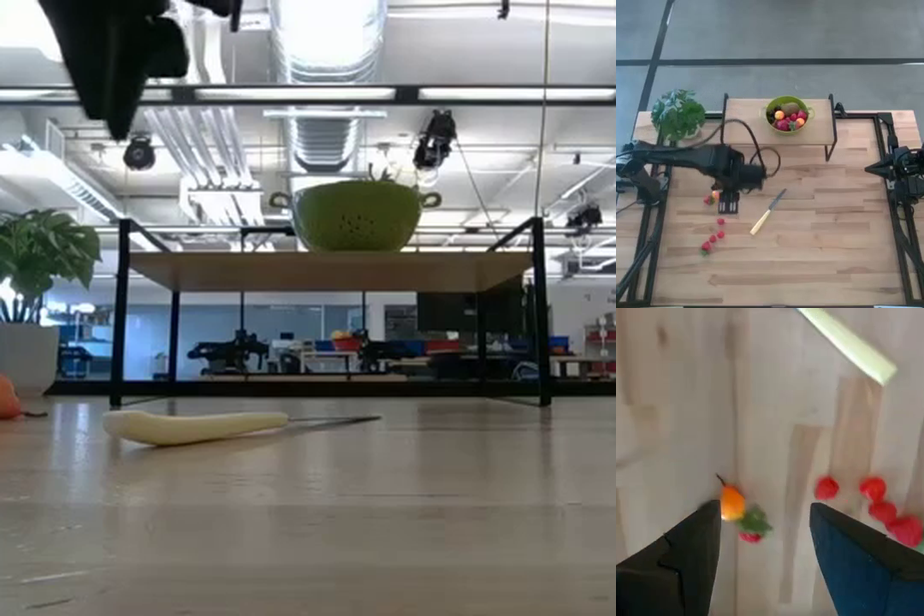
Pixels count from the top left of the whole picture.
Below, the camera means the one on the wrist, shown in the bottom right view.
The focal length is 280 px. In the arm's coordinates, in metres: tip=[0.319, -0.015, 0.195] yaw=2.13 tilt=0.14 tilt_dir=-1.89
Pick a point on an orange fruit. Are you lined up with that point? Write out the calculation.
Orange fruit: pixel (732, 504)
Where the gripper would land: (767, 440)
Gap right in the picture ≈ -0.037 m
Gap up in the picture ≈ -0.067 m
Picture right, in the arm's axes = (cos(yaw), sin(yaw)) = (cos(2.13), sin(2.13)) = (-0.531, 0.848)
Picture up, in the arm's axes = (-sin(yaw), cos(yaw)) = (-0.848, -0.531)
Move = gap right × picture right + gap up × picture up = -0.037 × (-0.531, 0.848) + (-0.067) × (-0.848, -0.531) = (0.076, 0.004) m
Goal = tip + move = (0.319, -0.015) + (0.076, 0.004) = (0.395, -0.011) m
Length of the move = √(0.076² + 0.004²) = 0.076 m
Lined up (within 0.02 m)? 0.076 ≥ 0.02, so no
